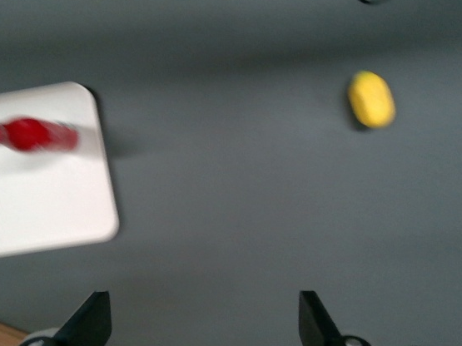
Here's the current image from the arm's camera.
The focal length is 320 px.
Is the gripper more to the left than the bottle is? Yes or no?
No.

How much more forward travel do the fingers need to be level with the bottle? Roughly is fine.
10 inches.

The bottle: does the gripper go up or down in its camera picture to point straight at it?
Up.

